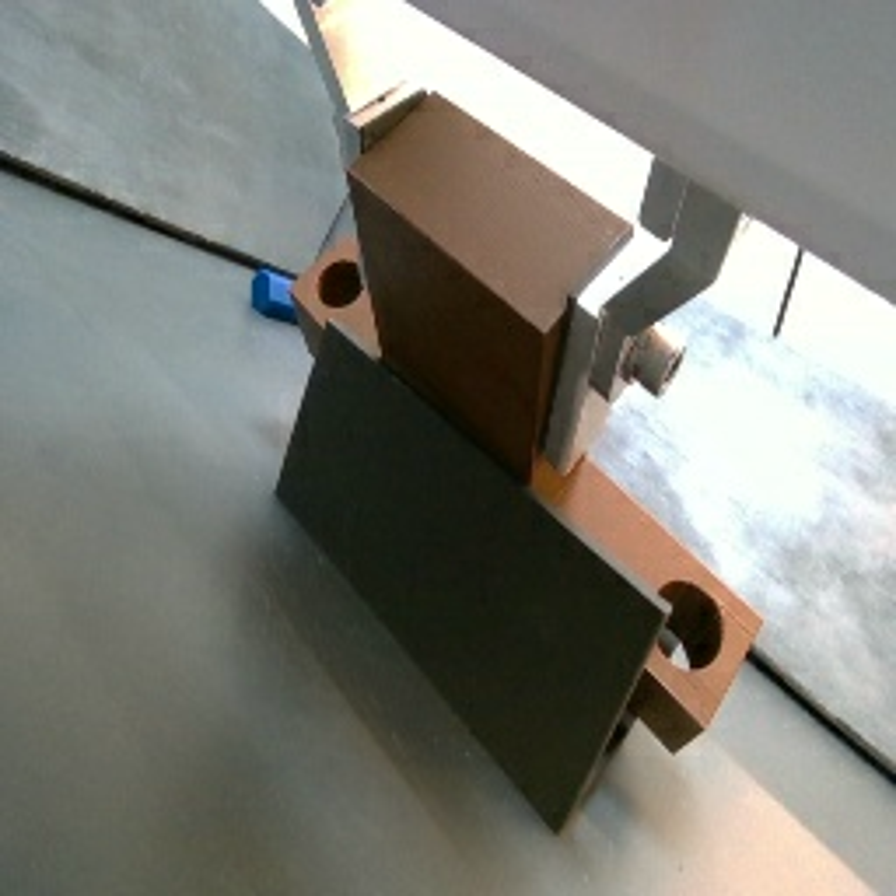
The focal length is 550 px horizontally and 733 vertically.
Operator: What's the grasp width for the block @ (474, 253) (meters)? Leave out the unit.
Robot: 0.059
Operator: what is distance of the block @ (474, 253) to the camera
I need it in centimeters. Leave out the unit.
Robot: 11.5
